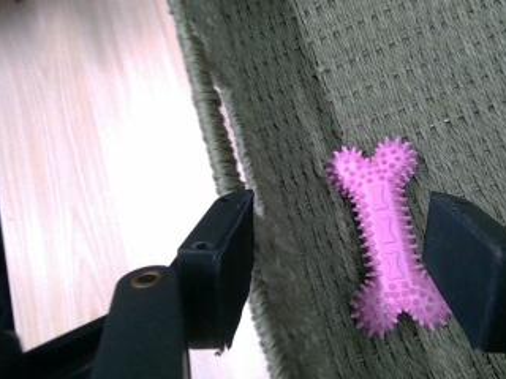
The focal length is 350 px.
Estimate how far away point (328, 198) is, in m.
0.24
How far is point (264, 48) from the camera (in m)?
0.28
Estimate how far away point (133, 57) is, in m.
0.31
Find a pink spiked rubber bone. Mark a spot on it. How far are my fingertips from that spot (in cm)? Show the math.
Where the fingertips would meet: pixel (333, 209), depth ≈ 11.2 cm
Pink spiked rubber bone: pixel (399, 289), depth ≈ 19.7 cm
Forward = object depth - fingertip depth = 19.7 - 11.2 = 8.5 cm
Right of the fingertips ≈ 4.4 cm
Down from the fingertips ≈ 5.1 cm
Distance = √(forward² + right² + down²) = √(8.5² + 4.4² + 5.1²) = 10.8 cm
